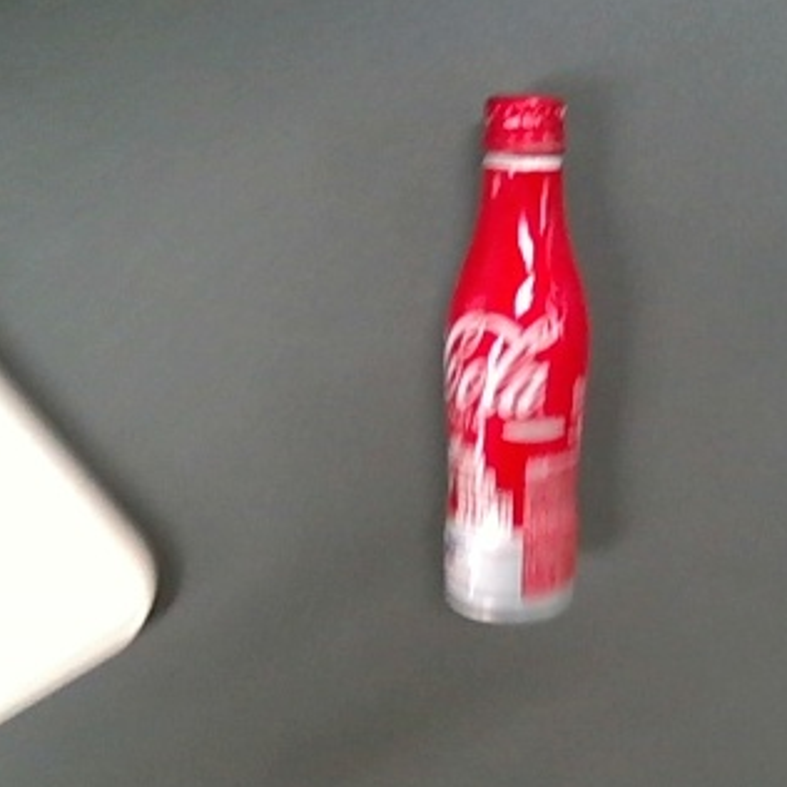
<question>Looking at the picture, what's the actual width of the bottle?
(a) 3 cm (b) 1 cm (c) 2 cm (d) 5 cm</question>
<answer>d</answer>
<question>What distance is the bottle from the camera at?
(a) 51 cm (b) 77 cm (c) 34 cm</question>
<answer>c</answer>
<question>How long is the bottle, measured along its longest visible side?
(a) 27 cm (b) 19 cm (c) 9 cm (d) 13 cm</question>
<answer>b</answer>
